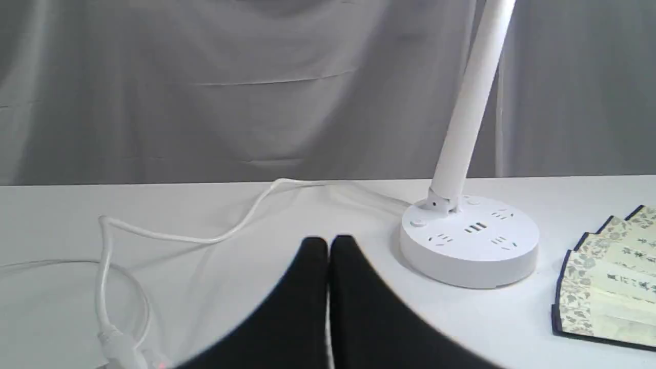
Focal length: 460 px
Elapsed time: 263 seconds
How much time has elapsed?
263 seconds
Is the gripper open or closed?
Closed
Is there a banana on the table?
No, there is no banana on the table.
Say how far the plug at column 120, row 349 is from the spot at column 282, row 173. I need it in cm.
roughly 123.7 cm
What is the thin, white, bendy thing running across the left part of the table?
A power cord
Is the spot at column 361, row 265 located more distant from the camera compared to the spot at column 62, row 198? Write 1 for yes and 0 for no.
0
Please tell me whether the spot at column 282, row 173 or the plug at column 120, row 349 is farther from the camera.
the spot at column 282, row 173
